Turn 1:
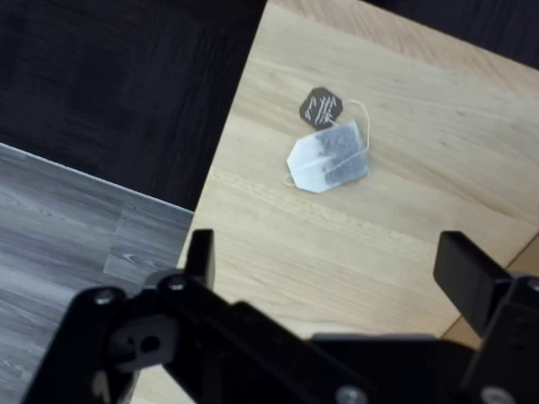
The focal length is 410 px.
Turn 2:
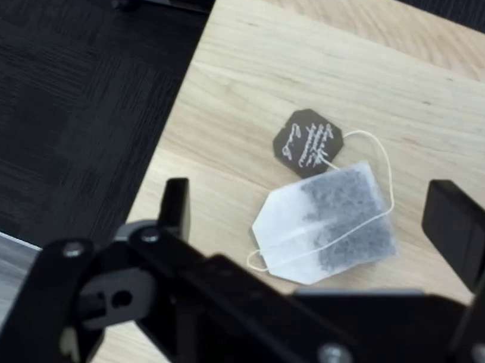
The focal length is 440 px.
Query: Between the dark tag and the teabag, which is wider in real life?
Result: teabag
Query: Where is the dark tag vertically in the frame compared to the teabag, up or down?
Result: up
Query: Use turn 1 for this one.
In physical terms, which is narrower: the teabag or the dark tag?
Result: dark tag
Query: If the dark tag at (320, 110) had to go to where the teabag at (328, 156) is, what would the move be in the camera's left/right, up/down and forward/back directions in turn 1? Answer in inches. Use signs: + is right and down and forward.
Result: +0.2, +1.4, +0.1
